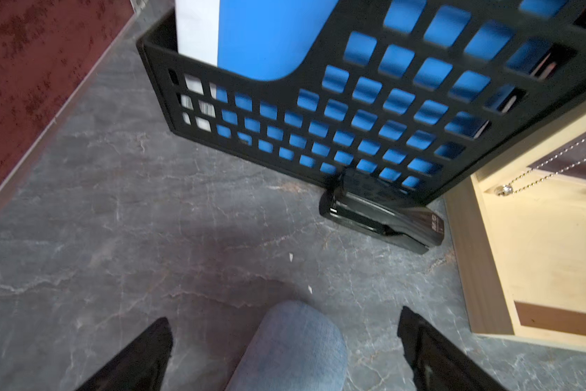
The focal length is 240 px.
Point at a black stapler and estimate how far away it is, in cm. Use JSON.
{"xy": [364, 204], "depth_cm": 18.8}
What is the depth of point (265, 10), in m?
0.16
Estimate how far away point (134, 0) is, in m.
0.38
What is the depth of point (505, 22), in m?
0.10
